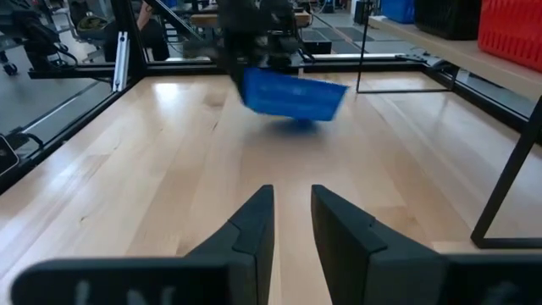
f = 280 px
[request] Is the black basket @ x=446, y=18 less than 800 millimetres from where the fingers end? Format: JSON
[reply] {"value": true}
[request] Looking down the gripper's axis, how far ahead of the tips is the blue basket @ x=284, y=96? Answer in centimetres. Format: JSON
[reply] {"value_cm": 32.1}
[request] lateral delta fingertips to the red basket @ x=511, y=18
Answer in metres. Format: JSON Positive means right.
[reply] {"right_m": 0.192}
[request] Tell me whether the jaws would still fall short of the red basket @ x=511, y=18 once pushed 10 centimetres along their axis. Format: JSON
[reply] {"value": true}
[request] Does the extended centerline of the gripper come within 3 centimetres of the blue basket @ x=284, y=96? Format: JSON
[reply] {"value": true}
